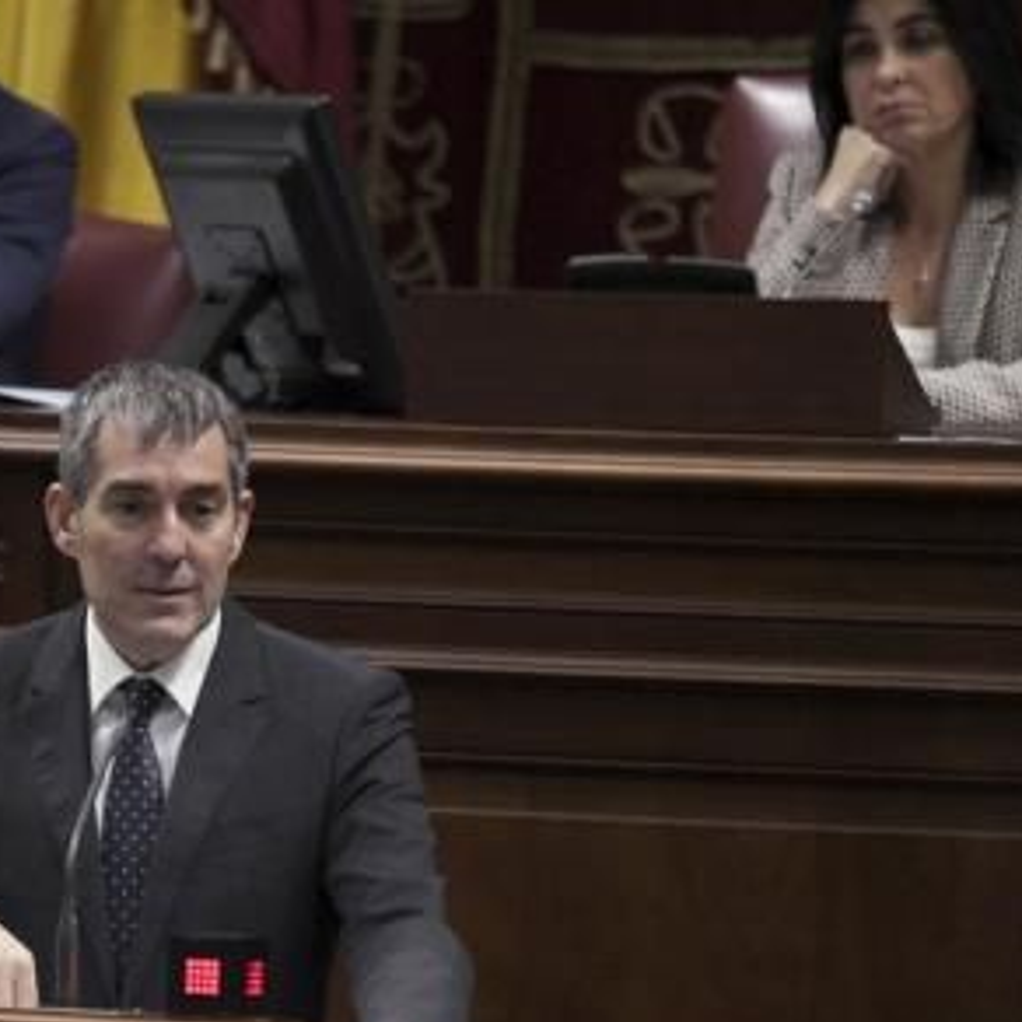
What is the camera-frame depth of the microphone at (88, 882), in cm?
913.3
